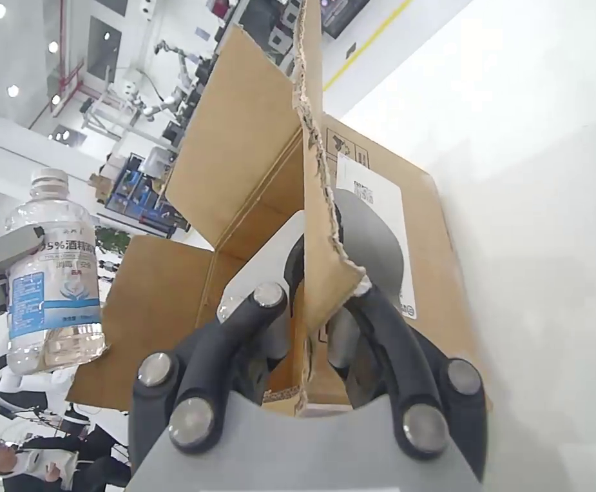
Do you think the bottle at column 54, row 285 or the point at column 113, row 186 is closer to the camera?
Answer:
bottle at column 54, row 285
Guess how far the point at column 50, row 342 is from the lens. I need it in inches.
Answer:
9.5
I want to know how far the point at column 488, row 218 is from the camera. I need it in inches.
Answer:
11.0
